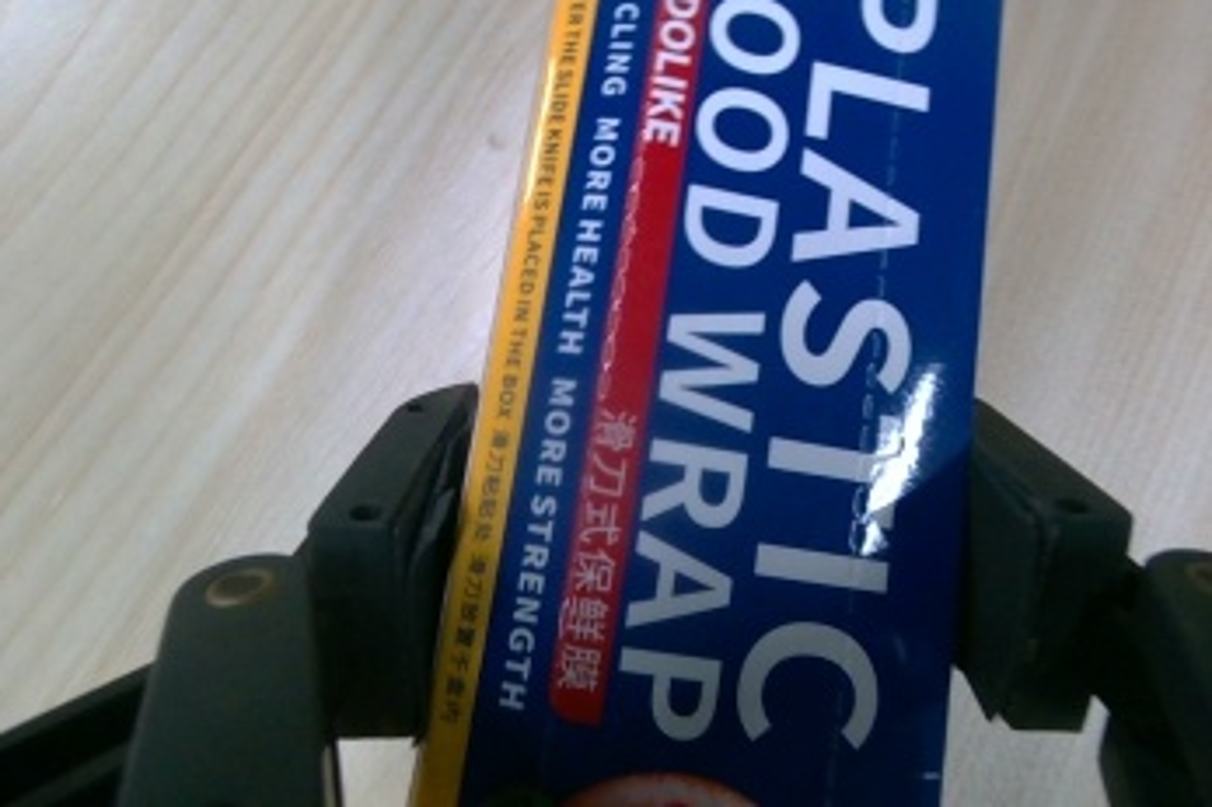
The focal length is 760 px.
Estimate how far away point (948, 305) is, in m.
0.080
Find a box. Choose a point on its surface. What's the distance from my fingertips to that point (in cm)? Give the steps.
Where the fingertips would meet: at (676, 438), depth ≈ 11.4 cm
Box: at (700, 613), depth ≈ 7.5 cm
Forward = object depth - fingertip depth = 7.5 - 11.4 = -3.9 cm
Right of the fingertips ≈ -0.1 cm
Down from the fingertips ≈ 1.5 cm
Straight-line distance = sqrt(forward^2 + right^2 + down^2) = sqrt((-3.9)^2 + (-0.1)^2 + 1.5^2) = 4.2 cm
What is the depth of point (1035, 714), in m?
0.074
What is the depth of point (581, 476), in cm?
7.6
